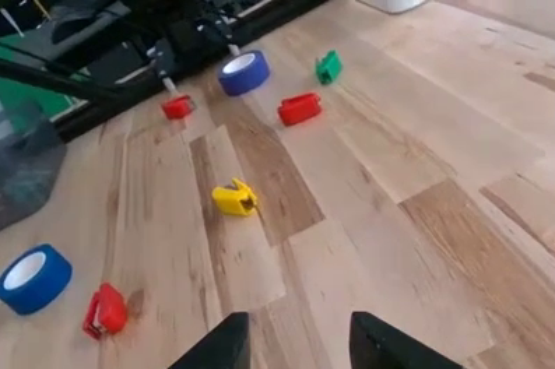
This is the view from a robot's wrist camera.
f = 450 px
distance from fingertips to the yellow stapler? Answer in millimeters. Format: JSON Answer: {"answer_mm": 252}
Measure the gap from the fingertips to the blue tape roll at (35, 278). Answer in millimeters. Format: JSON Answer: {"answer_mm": 337}
